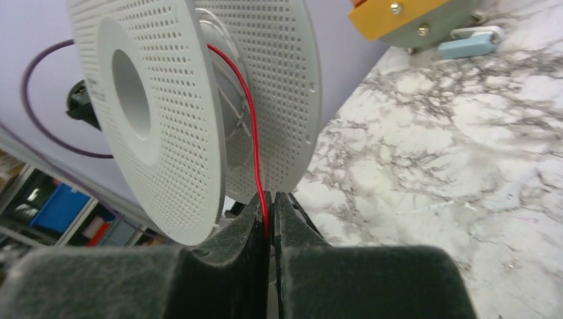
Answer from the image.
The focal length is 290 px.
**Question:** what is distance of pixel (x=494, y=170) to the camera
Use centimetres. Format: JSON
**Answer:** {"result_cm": 35.5}

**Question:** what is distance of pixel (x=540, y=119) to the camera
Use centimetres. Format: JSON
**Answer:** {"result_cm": 34.7}

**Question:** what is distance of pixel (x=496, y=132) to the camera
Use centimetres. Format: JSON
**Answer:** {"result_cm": 38.1}

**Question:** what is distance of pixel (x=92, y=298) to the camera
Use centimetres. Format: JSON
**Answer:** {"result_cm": 3.0}

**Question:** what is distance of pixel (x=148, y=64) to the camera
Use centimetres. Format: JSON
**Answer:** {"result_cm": 14.3}

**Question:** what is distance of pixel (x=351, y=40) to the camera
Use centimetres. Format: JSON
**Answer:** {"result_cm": 79.5}

